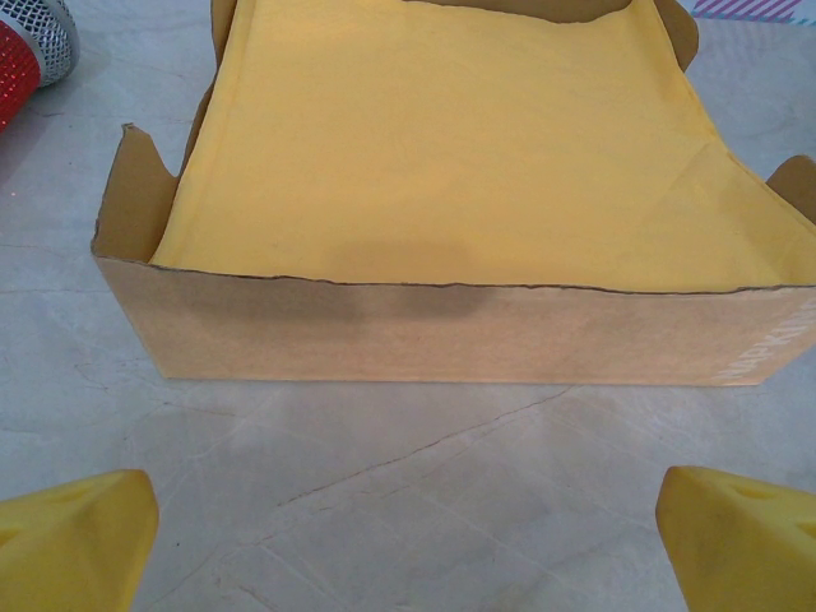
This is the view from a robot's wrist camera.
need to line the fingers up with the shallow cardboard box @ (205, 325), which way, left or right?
left

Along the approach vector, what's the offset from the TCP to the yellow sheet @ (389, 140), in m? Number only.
0.135

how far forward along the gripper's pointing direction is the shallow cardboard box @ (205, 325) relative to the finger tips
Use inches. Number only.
1.9

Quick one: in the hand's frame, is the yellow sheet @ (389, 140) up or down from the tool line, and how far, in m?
0.045 up

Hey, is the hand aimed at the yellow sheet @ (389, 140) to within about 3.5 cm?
No.

